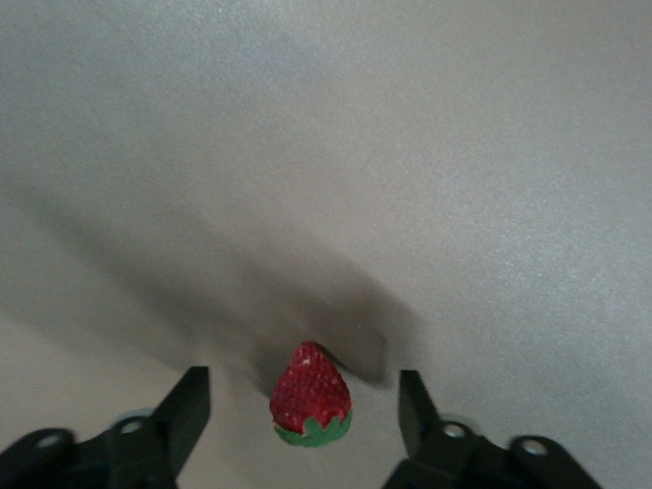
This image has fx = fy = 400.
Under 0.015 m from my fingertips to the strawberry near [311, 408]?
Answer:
no
